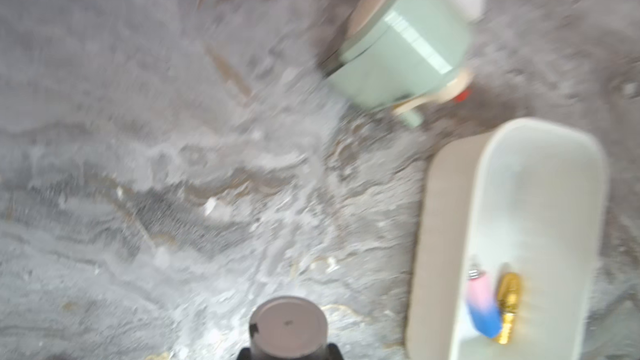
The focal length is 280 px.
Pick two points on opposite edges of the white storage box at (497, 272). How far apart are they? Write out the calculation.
Actual size ≈ 17.1 cm
Edge pixels: (413, 260), (591, 287)
Size in the image = √((591 − 413)² + (287 − 260)²) = 180 px
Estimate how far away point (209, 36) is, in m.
0.198
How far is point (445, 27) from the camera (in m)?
0.156
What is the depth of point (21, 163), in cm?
17.2
